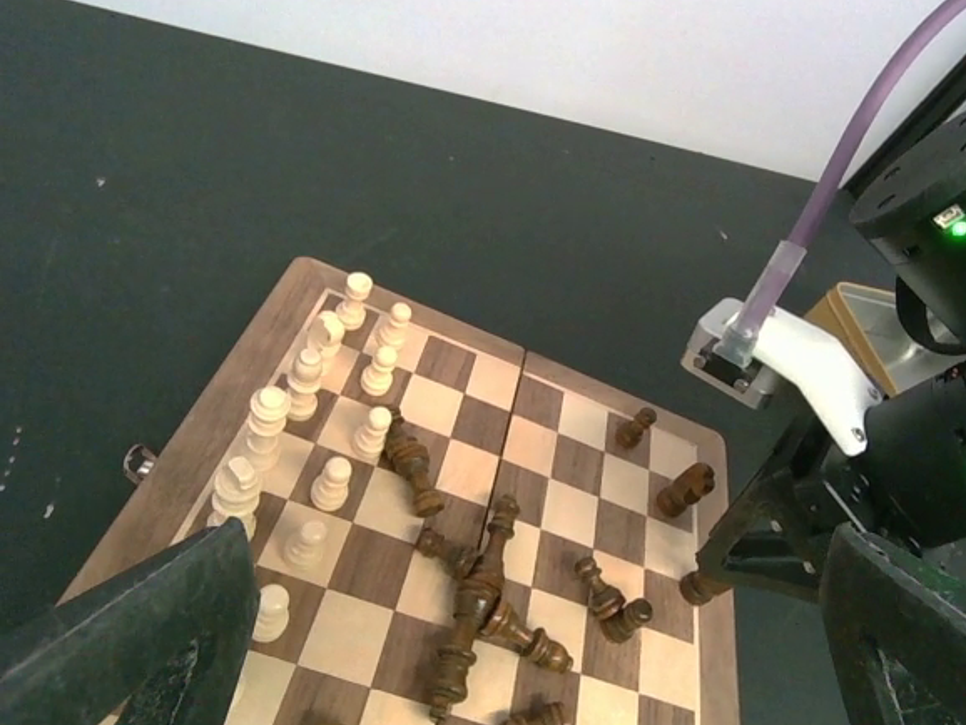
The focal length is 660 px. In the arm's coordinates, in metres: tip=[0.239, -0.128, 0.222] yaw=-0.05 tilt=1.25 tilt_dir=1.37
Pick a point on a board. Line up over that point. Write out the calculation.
Board: pixel (510, 423)
Going straight down, the gripper lands: below the picture
Offset right in the picture ≈ 0.065 m
Offset up in the picture ≈ 0.175 m
Picture right, in the arm's axes = (cos(yaw), sin(yaw)) = (cos(-0.05), sin(-0.05)) = (0.999, -0.050)
Picture up, in the arm's axes = (-sin(yaw), cos(yaw)) = (0.050, 0.999)
Move = offset right × picture right + offset up × picture up = 0.065 × (0.999, -0.050) + 0.175 × (0.050, 0.999) = (0.074, 0.172) m
Target = tip + move = (0.239, -0.128) + (0.074, 0.172) = (0.313, 0.044) m
Length of the move = √(0.074² + 0.172²) = 0.187 m
Lined up to begin with (within 0.02 m)? 0.187 ≥ 0.02, so no
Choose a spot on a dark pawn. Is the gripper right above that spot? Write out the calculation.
Dark pawn: pixel (629, 435)
Going straight down, the gripper lands: below the picture
Offset right in the picture ≈ 0.135 m
Offset up in the picture ≈ 0.183 m
Picture right, in the arm's axes = (cos(yaw), sin(yaw)) = (cos(-0.05), sin(-0.05)) = (0.999, -0.050)
Picture up, in the arm's axes = (-sin(yaw), cos(yaw)) = (0.050, 0.999)
Move = offset right × picture right + offset up × picture up = 0.135 × (0.999, -0.050) + 0.183 × (0.050, 0.999) = (0.144, 0.176) m
Target = tip + move = (0.239, -0.128) + (0.144, 0.176) = (0.383, 0.048) m
Length of the move = √(0.144² + 0.176²) = 0.227 m
Lined up (within 0.02 m)? 0.227 ≥ 0.02, so no
